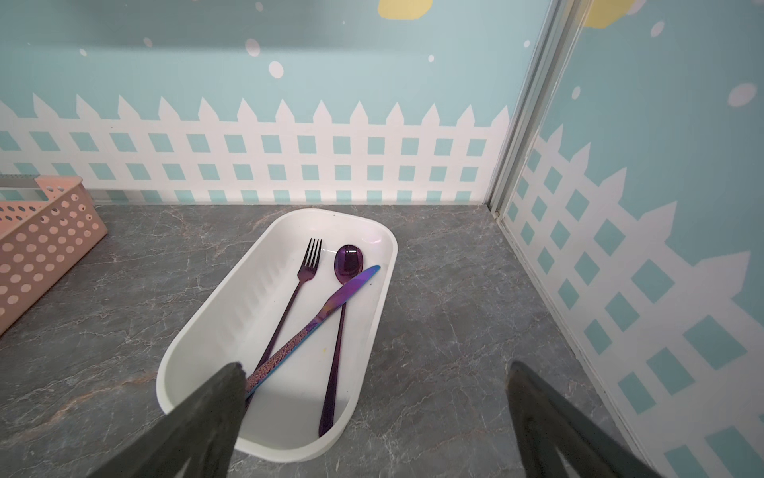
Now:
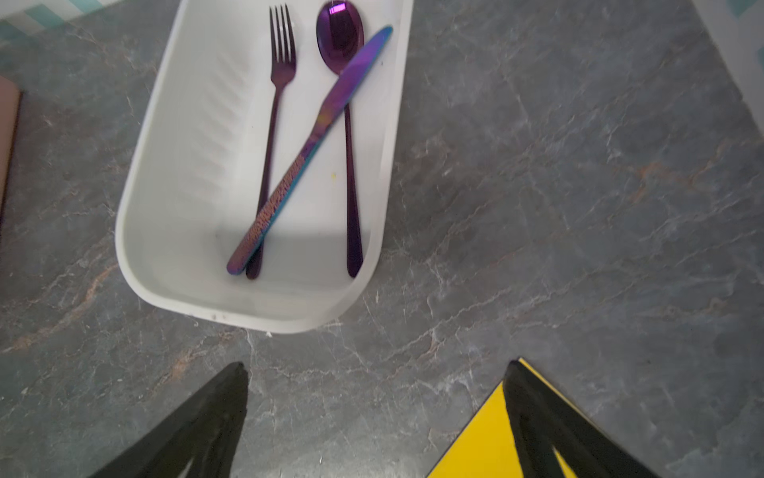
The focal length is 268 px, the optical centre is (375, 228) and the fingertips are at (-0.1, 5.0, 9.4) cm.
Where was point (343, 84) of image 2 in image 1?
[344, 290]
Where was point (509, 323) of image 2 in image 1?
out of view
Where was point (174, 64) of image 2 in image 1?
[250, 258]
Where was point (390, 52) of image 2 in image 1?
[377, 280]
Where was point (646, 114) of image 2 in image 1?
[526, 353]
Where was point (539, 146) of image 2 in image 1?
[464, 360]
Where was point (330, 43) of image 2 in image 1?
[342, 266]
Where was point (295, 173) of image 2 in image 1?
[297, 341]
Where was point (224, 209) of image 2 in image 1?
[231, 356]
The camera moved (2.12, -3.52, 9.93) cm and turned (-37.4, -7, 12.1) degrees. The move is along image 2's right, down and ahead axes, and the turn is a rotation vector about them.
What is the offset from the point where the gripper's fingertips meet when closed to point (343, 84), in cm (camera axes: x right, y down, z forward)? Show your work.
In image 1: (344, 290)
Lens distortion: small, but non-square pixels can throw off triangulation
Depth by eye ≈ 21.7 cm
Right of the camera ≈ -2.6 cm
Down from the camera ≈ -10.9 cm
Offset = (right, down, depth) - fingertips = (-2.6, -10.9, 21.7) - (-0.1, 5.0, 9.4) = (-2.5, -15.9, 12.3) cm
Between the fingers? no
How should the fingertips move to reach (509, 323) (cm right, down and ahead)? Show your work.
In image 1: out of view, so can't triangulate
Depth by eye ≈ 17.5 cm
Right of the camera ≈ 8.8 cm
Down from the camera ≈ 5.8 cm
Offset = (right, down, depth) - fingertips = (8.8, 5.8, 17.5) - (-0.1, 5.0, 9.4) = (8.9, 0.8, 8.1) cm
Between the fingers? no
